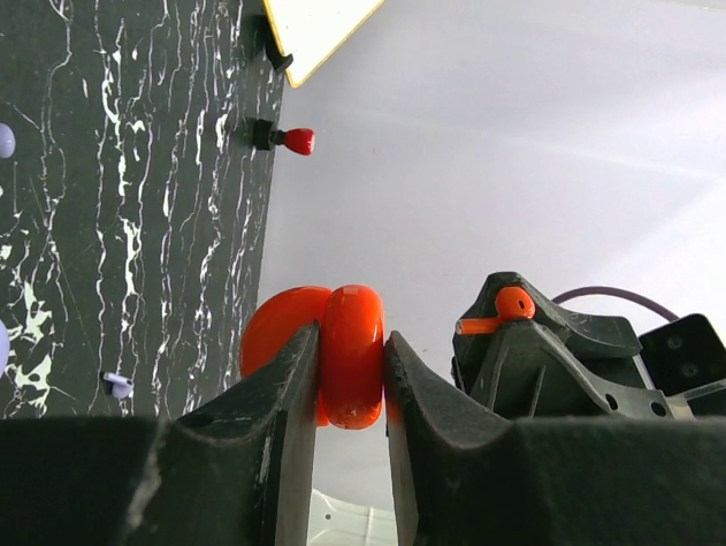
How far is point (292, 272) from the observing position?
78.4 cm

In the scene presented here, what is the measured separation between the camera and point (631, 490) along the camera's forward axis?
0.031 meters

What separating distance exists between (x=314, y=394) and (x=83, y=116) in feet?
0.814

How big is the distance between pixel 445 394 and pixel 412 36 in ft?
2.461

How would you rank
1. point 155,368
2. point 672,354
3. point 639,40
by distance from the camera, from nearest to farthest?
point 672,354 < point 155,368 < point 639,40

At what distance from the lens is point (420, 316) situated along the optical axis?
782 millimetres

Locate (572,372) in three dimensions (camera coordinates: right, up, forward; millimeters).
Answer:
(93, -44, 200)

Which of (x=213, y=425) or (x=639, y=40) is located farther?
(x=639, y=40)

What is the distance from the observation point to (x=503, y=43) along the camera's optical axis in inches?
28.06

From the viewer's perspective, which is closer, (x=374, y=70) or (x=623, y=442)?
(x=623, y=442)

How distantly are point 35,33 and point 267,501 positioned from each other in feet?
0.879

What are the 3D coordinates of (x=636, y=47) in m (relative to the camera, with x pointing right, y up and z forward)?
(0.427, 0.350, 0.702)

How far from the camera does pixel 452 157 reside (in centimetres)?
74.1

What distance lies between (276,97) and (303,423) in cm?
65.5

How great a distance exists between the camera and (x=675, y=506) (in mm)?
30

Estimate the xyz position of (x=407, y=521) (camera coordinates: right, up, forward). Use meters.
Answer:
(0.008, -0.043, 0.077)

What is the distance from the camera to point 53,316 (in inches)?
10.59

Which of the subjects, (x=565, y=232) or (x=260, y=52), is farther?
(x=565, y=232)

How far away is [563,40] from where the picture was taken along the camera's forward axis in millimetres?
707

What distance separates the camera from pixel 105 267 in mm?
315

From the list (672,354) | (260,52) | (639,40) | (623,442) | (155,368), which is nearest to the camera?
(623,442)

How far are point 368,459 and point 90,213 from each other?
69.9cm

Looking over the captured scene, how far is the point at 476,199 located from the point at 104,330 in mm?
589
